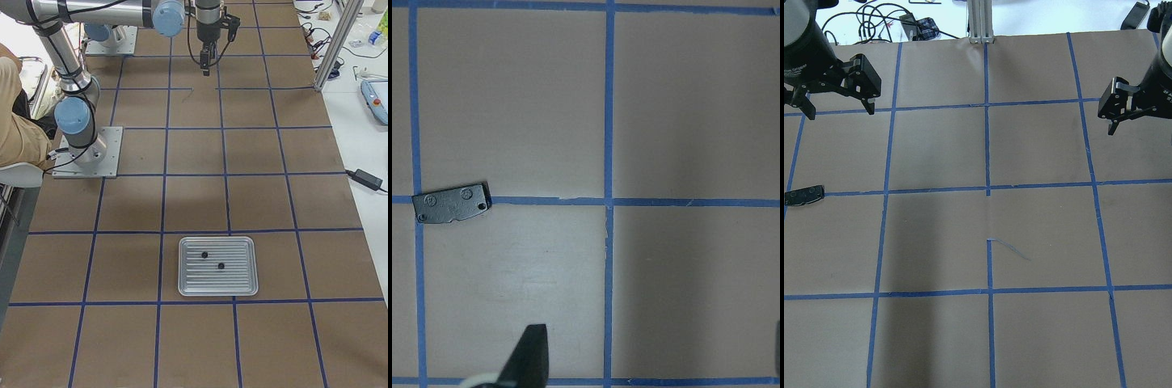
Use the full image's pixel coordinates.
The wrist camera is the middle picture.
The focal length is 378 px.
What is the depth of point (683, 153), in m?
0.47
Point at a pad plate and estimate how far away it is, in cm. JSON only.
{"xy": [452, 203], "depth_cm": 46.1}
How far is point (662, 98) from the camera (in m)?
0.46
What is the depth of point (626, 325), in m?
0.50
